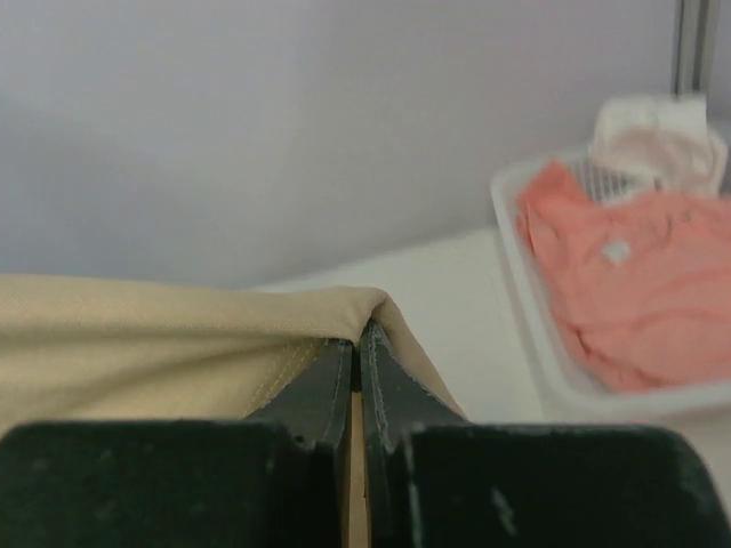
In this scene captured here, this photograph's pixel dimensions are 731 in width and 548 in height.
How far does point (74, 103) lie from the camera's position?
608 millimetres

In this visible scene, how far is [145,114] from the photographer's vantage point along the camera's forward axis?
61.7 cm

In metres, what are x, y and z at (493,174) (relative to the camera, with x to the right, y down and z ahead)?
(0.172, -0.134, 0.663)

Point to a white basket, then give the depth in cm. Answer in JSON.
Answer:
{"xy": [681, 396], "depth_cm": 34.8}

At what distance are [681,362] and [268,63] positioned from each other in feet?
1.718

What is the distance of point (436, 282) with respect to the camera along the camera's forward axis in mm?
662

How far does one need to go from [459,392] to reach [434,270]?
0.201 m

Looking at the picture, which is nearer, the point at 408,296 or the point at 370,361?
the point at 370,361

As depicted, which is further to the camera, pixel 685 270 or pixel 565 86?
pixel 565 86

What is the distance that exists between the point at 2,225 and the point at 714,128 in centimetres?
94.8

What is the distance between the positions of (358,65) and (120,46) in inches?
10.84

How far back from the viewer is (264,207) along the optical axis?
0.702 meters

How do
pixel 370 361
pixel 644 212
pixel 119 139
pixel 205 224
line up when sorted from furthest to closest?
pixel 205 224 → pixel 119 139 → pixel 644 212 → pixel 370 361

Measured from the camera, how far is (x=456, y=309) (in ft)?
2.018

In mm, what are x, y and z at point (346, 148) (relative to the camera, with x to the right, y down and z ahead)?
(-25, -163, 643)

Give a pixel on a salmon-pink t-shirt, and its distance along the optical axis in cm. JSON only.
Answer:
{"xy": [681, 285], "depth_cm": 46.6}

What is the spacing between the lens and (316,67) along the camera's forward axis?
577mm

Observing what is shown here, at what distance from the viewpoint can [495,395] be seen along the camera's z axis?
1.684 ft

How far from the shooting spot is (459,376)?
0.544 metres
